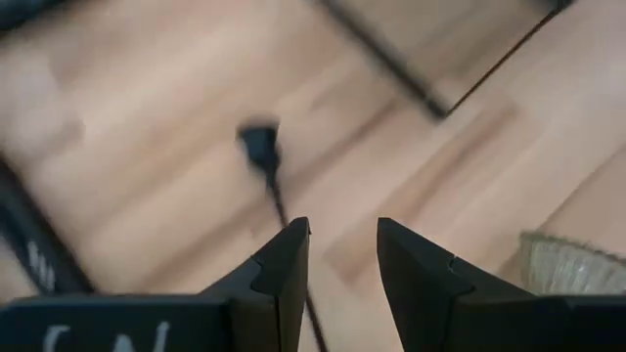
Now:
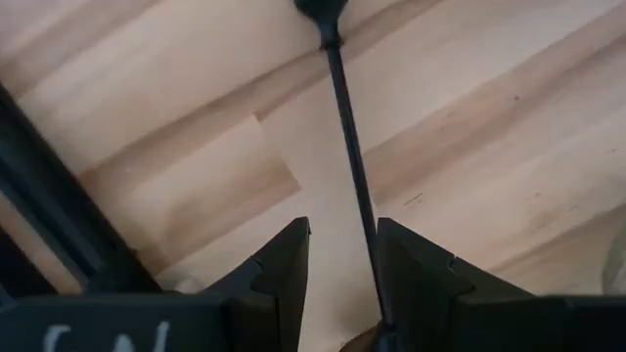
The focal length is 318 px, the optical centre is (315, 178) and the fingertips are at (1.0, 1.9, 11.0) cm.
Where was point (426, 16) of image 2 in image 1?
[341, 165]
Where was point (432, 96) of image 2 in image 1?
[360, 202]
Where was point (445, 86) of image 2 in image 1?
[369, 195]
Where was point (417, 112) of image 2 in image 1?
[354, 213]
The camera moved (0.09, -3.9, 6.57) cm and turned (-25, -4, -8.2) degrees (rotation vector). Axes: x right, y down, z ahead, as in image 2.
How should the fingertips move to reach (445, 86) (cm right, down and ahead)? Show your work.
In image 1: (369, 195)
Lens distortion: small
Without the rotation = (369, 195) rotated by (25, 4, 8.2) degrees = (405, 60)
Parallax in x = 405 - 445 = -40 px
Pixels from centre = 405 - 315 = 90 px
Depth = (focal length * move right - pixels from centre * move ahead) / parallax = (318 * 0.09 - 90 * 6.57) / (-40) = (28.62 - 591.3) / (-40) = -562.68 / (-40) = 14.1 cm
Right of the camera = (x - centre x) * depth / focal length = (445 - 315) * 14.1 / 318 = 5.8 cm
Down from the camera = (y - centre y) * depth / focal length = (86 - 178) * 14.1 / 318 = -4.1 cm
Offset = (right, down, depth) - fingertips = (5.8, -4.1, 14.1) - (1.0, 1.9, 11.0) = (4.8, -6.0, 3.1) cm
Would the fingertips close on that exact spot? no
